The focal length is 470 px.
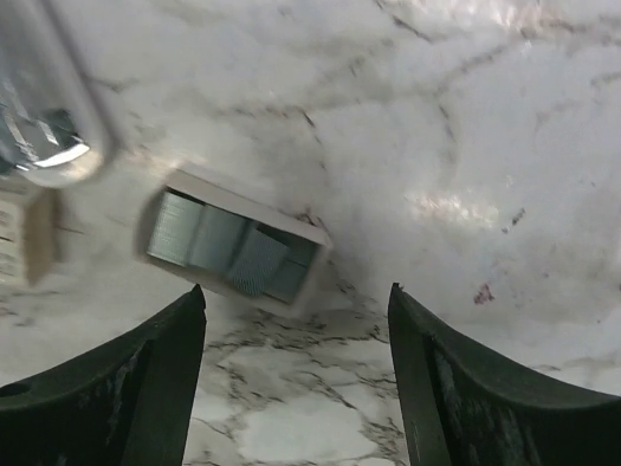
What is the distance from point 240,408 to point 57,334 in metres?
0.08

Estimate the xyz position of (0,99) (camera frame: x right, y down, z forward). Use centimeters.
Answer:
(-7.9, -3.4, 11.9)

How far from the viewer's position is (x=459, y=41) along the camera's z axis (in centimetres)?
13.7

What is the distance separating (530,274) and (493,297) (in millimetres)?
15

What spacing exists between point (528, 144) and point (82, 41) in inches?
5.53

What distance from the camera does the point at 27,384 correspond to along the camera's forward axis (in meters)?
0.08

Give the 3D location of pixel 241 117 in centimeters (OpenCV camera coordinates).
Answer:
(-2.1, -3.6, 14.6)

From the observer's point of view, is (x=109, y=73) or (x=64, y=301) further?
(x=64, y=301)

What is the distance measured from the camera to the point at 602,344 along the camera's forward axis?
17.7 centimetres

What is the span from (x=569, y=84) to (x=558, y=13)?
0.068 ft

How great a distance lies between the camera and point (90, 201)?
0.16 meters

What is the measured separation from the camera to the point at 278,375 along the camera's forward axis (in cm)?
18.3

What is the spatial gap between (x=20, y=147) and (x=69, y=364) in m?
0.07

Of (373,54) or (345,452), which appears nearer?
(373,54)

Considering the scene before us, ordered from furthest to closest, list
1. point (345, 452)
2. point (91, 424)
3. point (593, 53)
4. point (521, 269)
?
1. point (345, 452)
2. point (521, 269)
3. point (593, 53)
4. point (91, 424)

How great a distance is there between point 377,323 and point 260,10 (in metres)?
0.11

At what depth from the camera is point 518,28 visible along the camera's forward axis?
0.445 feet

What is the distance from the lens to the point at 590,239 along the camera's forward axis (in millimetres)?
160

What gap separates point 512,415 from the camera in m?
0.06

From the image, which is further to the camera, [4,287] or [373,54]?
[4,287]

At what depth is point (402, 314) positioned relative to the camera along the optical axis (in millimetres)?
127

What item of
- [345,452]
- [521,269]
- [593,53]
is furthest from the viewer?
[345,452]

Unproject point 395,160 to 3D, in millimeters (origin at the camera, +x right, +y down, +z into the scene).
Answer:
(28, -23, 151)
